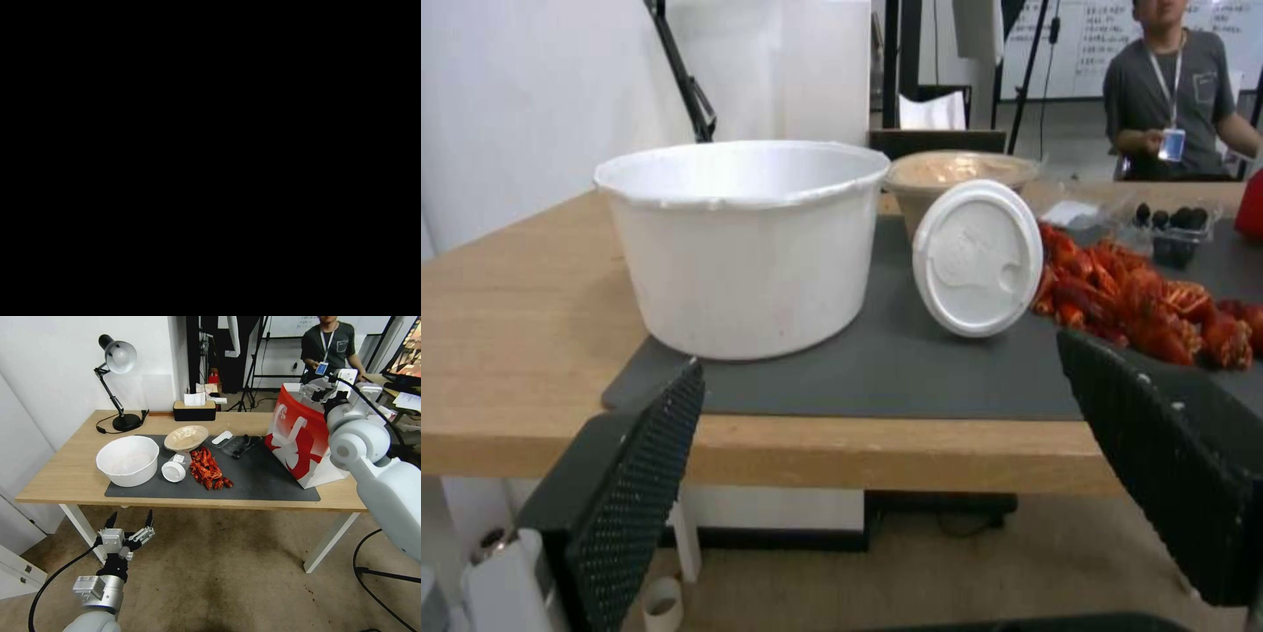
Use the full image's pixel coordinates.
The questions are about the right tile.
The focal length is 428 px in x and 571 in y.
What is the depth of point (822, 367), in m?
0.31
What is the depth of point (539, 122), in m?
0.84
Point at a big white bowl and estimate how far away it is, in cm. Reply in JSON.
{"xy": [745, 247], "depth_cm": 27.2}
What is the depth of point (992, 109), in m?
2.44
